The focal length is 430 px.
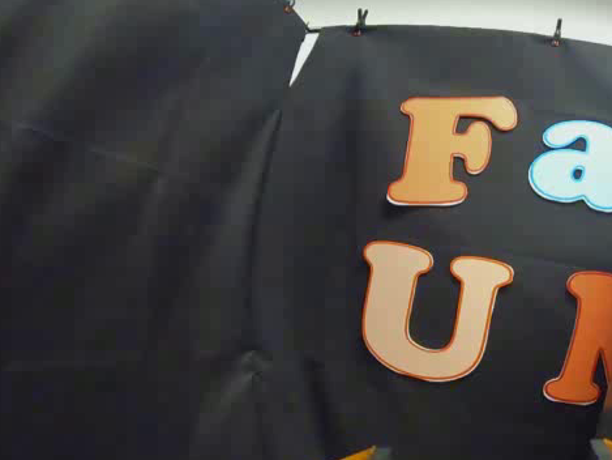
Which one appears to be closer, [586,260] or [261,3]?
[586,260]

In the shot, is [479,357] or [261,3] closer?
[479,357]

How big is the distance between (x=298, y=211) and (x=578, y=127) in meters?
0.700

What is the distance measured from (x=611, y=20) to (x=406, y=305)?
104.7cm

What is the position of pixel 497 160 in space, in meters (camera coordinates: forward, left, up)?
(0.848, -0.416, 0.185)

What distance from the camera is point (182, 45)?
72.9cm

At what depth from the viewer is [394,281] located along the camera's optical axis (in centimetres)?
89.2

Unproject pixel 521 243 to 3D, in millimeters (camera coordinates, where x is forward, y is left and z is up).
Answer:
(773, -440, -29)

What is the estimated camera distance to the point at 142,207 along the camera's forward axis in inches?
29.14

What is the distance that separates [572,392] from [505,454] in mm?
218

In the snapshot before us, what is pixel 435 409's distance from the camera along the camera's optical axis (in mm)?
793

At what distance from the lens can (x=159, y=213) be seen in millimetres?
777

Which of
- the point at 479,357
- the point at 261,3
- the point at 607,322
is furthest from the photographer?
the point at 261,3

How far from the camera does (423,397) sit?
811mm

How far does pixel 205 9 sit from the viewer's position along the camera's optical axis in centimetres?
74.2

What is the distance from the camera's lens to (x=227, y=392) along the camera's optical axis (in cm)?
92.1

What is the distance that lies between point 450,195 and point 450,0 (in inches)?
26.78

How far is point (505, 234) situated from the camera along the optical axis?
796mm

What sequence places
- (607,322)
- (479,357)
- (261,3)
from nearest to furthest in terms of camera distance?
(607,322), (479,357), (261,3)

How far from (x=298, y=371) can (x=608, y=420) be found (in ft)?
2.322

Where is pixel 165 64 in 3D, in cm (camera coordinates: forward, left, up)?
(71.1, 30.2, 34.0)

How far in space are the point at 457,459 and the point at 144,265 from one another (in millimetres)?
787
